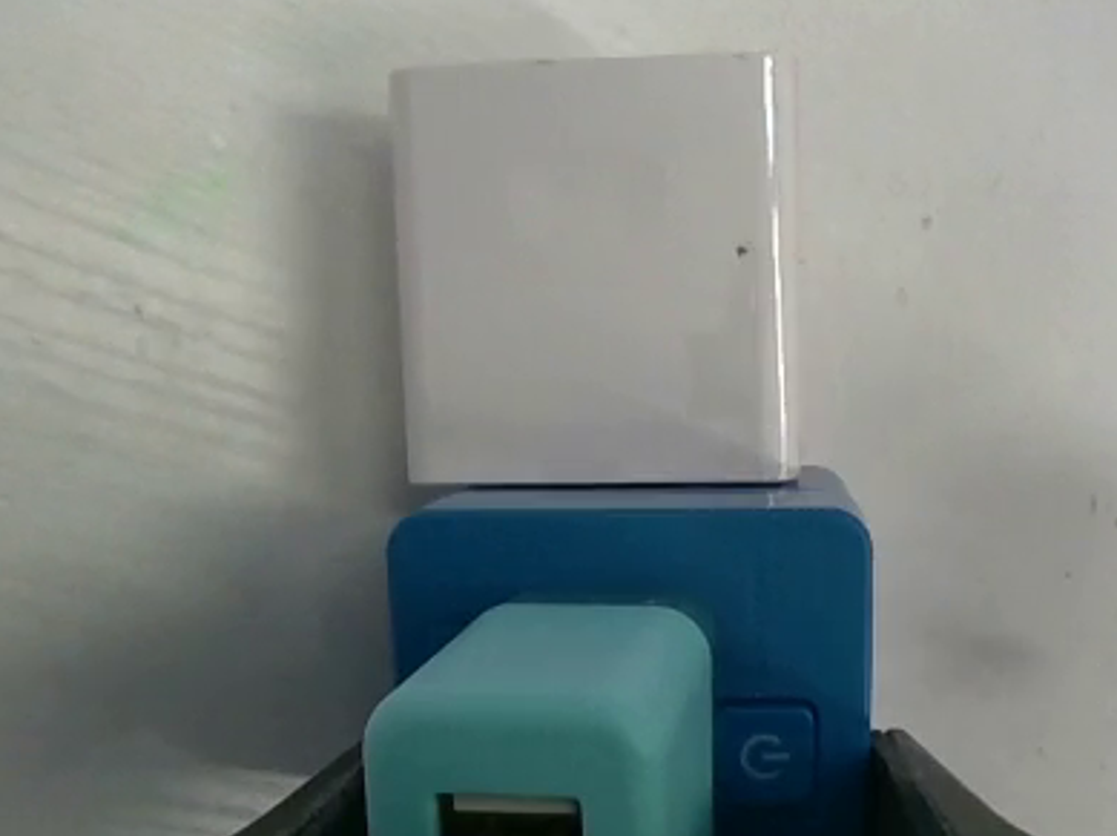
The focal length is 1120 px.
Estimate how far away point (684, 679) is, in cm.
11.6
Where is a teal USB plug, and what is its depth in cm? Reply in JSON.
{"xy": [544, 756], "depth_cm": 10.1}
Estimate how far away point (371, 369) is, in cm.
17.2
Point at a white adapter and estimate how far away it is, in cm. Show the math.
Pixel: (592, 205)
Edge pixels: (590, 61), (600, 480)
Size in pixels = sqrt((600 - 590)^2 + (480 - 61)^2) = 419 px
Real size: about 5.3 cm
Distance = focal length * real size / size in pixels = 1120 * 5.3 / 419 = 14.2 cm
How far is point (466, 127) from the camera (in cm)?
14.3
